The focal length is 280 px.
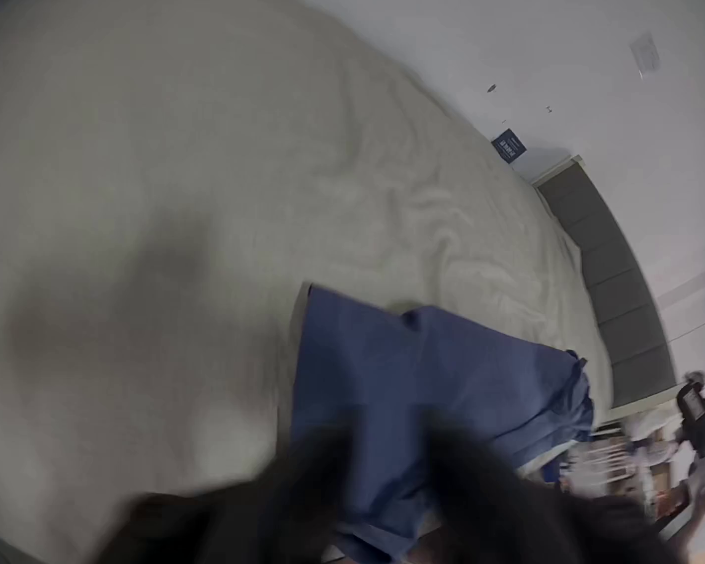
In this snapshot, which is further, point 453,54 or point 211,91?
point 453,54

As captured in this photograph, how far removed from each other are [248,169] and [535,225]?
897 mm

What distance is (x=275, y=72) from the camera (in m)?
0.253

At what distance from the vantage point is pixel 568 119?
2.992 ft

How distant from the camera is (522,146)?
3.622ft

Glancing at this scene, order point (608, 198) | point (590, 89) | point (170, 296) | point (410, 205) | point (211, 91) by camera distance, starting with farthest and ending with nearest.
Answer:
point (608, 198), point (590, 89), point (410, 205), point (211, 91), point (170, 296)

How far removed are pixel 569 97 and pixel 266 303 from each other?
1.451m

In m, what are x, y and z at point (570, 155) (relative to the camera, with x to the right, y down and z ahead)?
(1.115, -0.674, 1.076)

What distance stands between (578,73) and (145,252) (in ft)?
4.835

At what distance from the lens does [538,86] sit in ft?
2.689

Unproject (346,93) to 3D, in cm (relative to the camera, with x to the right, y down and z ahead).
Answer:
(-1.5, -25.0, 32.3)

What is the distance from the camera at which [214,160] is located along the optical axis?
0.571 ft

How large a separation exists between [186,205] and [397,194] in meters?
0.213

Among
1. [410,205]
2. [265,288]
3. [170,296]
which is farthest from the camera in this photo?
[410,205]

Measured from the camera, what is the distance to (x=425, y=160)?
15.12 inches

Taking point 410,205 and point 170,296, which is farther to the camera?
point 410,205

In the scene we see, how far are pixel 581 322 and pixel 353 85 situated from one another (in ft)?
3.059

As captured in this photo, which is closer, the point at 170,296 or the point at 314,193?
the point at 170,296

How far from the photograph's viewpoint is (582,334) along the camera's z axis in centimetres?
67.4

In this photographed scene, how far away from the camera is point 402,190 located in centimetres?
30.4

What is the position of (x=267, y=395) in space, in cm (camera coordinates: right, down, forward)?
(-4.8, 6.1, 14.3)

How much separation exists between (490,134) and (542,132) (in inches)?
10.83

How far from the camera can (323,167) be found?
23.8 centimetres
